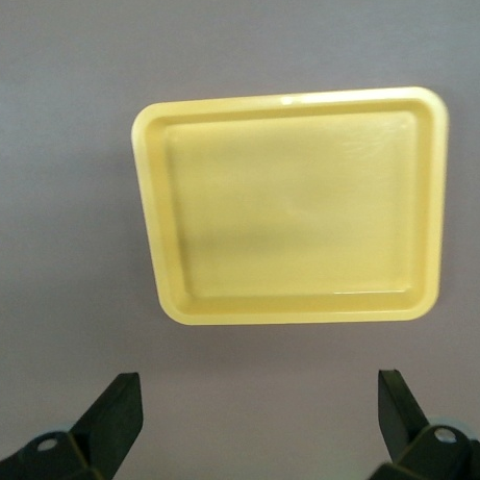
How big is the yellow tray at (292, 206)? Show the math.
Real size ~ 33.2 cm
Edges: (146, 218), (442, 201)
Apparent size = sqrt((442 - 146)**2 + (218 - 201)**2) = 296 px
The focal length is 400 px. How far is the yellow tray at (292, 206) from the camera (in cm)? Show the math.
Depth = focal length * real size / apparent size = 400 * 33.2 / 296 = 44.9 cm
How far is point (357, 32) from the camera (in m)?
0.414
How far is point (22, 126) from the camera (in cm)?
46.4
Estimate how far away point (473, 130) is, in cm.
43.5
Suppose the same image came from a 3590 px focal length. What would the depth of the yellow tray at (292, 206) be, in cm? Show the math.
Depth = focal length * real size / apparent size = 3590 * 33.2 / 296 = 402.7 cm
